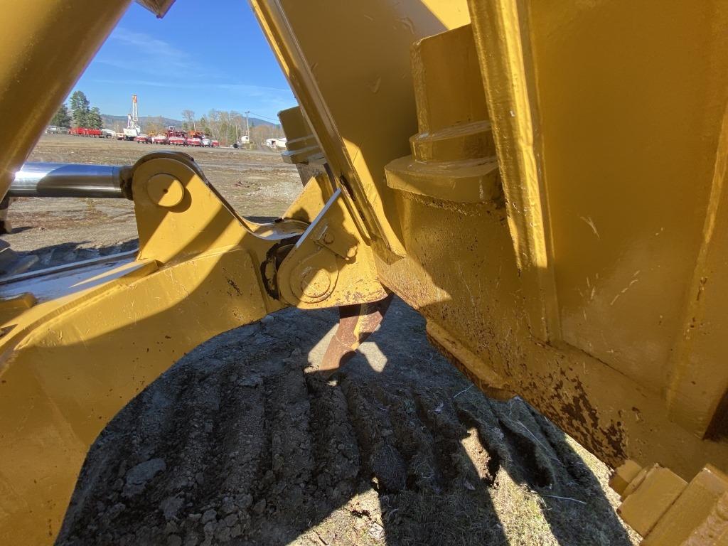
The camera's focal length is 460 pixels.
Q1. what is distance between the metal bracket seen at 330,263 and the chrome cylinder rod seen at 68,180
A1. about 2.6ft

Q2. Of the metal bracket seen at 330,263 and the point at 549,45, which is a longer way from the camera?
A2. the metal bracket seen at 330,263

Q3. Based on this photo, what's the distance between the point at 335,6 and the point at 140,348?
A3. about 3.2ft

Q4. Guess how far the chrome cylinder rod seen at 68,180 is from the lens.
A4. about 4.5ft

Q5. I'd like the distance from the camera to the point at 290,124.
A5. about 5.7ft

